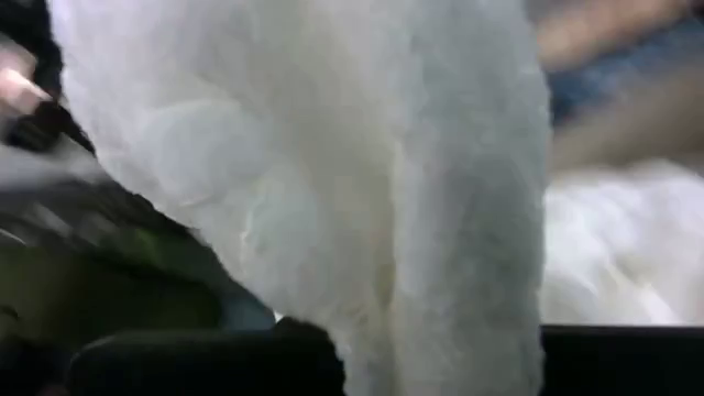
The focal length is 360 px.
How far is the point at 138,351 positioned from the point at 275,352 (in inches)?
0.52

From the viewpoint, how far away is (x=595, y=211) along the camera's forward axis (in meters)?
0.247

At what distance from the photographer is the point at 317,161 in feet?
0.236

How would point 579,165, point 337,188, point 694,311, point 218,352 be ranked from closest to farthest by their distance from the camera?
point 218,352 → point 337,188 → point 694,311 → point 579,165

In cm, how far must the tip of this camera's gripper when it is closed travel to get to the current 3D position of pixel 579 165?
25.2

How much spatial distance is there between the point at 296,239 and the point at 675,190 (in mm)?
292

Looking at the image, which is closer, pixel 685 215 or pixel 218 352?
pixel 218 352

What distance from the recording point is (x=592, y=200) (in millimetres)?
252

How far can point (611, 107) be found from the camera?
0.811ft

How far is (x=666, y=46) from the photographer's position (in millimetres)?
337

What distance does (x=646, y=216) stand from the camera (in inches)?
9.29

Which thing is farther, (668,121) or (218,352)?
(668,121)

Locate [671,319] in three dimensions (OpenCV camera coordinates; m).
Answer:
(0.181, 0.068, 0.199)

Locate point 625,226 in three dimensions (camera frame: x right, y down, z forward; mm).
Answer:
(185, 19, 237)

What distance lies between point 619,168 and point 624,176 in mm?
11

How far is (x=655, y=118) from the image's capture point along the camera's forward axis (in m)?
0.239

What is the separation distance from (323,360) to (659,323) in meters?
0.246

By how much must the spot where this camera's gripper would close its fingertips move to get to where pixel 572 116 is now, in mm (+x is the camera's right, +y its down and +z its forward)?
(161, -82, 164)

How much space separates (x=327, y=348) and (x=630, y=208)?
286 mm

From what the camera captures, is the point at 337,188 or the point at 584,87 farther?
the point at 584,87

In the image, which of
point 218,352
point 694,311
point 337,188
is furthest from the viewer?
point 694,311

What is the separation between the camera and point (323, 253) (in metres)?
0.072

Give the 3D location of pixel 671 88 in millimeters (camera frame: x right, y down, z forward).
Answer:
(200, -68, 220)

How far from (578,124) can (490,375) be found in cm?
27.9

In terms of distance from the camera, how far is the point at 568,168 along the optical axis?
28.9 centimetres

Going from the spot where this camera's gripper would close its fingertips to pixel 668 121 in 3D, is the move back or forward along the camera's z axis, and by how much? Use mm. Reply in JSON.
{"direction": "forward", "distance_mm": 128}

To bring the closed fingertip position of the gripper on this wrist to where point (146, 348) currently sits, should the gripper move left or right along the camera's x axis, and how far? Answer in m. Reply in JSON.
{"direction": "left", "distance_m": 0.030}
